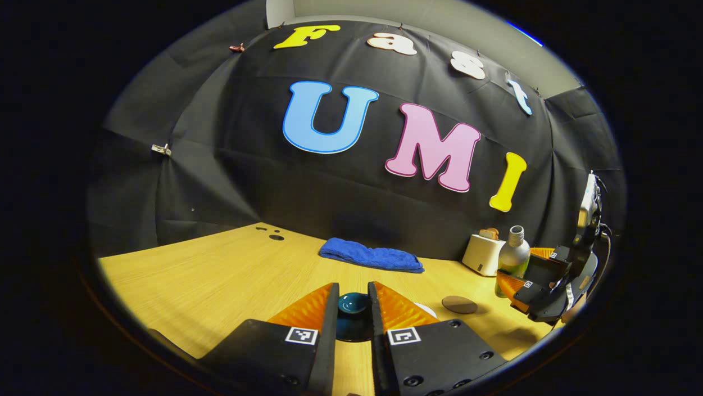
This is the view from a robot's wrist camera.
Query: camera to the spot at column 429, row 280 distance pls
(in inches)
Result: 18.7 in.
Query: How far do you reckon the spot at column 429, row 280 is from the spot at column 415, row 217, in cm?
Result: 30.3 cm.
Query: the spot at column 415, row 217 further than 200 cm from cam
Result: No.
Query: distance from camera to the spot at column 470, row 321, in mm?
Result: 215 mm.
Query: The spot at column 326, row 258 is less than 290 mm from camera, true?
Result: No.
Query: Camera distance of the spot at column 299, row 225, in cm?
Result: 73.9 cm.
